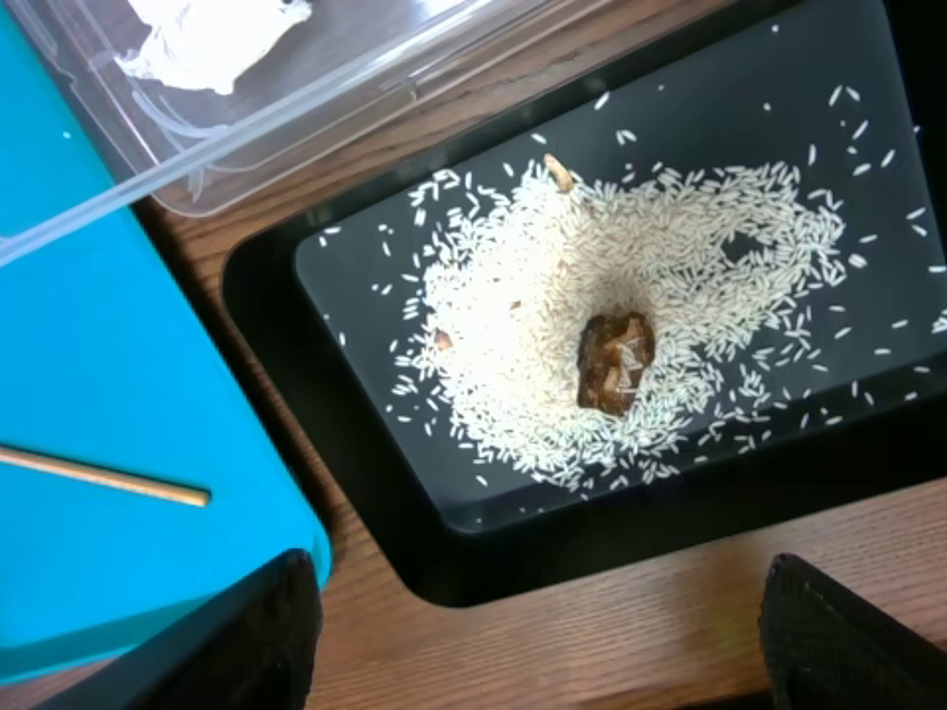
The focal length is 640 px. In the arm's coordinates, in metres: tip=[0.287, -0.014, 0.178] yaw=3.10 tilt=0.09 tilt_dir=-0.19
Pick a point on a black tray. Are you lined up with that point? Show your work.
Black tray: pixel (478, 541)
Spot straight below the gripper: (579, 258)
Offset right in the image ≈ -0.047 m
Offset up in the image ≈ -0.148 m
Image right, in the arm's axes = (cos(yaw), sin(yaw)) = (cos(3.10), sin(3.10)) = (-0.999, 0.042)
Image up, in the arm's axes = (-sin(yaw), cos(yaw)) = (-0.042, -0.999)
Move = offset right × image right + offset up × image up = -0.047 × (-0.999, 0.042) + (-0.148) × (-0.042, -0.999) = (0.053, 0.146) m
Goal = tip + move = (0.287, -0.014) + (0.053, 0.146) = (0.340, 0.132) m
Length of the move = √(0.053² + 0.146²) = 0.155 m
Lined up (within 0.02 m)? 0.155 ≥ 0.02, so no
